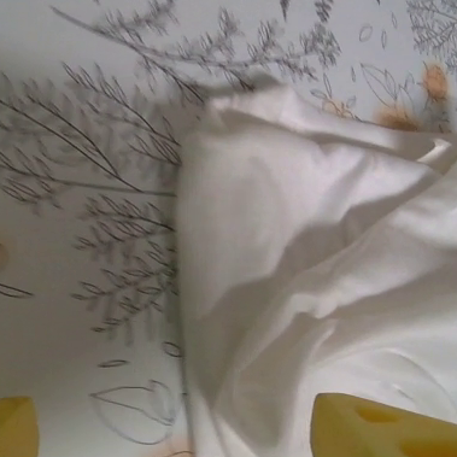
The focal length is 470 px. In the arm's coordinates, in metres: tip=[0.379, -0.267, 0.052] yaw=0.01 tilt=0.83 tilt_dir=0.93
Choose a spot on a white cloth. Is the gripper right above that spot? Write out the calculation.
White cloth: at (359, 258)
Where the gripper would land: (104, 396)
Gap right in the image ~ 0.078 m
Gap up in the image ~ 0.039 m
Image right, in the arm's axes = (cos(yaw), sin(yaw)) = (cos(0.01), sin(0.01)) = (1.000, 0.010)
Image up, in the arm's axes = (-sin(yaw), cos(yaw)) = (-0.010, 1.000)
Move = gap right * image right + gap up * image up = 0.078 * (1.000, 0.010) + 0.039 * (-0.010, 1.000) = (0.078, 0.040) m
New position = tip + move = (0.379, -0.267) + (0.078, 0.040) = (0.457, -0.227) m
Length of the move = sqrt(0.078**2 + 0.040**2) = 0.088 m
Lined up (within 0.02 m)? 0.088 >= 0.02, so no
